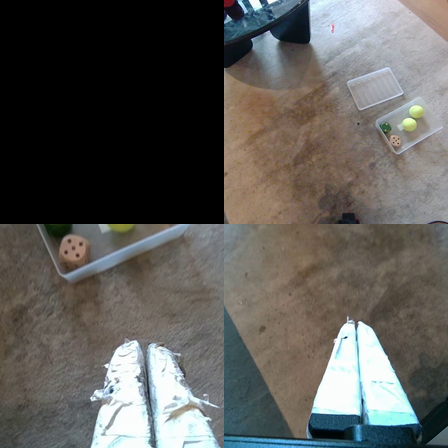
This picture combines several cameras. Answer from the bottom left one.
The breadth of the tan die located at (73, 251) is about 0.056 metres.
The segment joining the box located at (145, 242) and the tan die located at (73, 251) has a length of 0.130 metres.
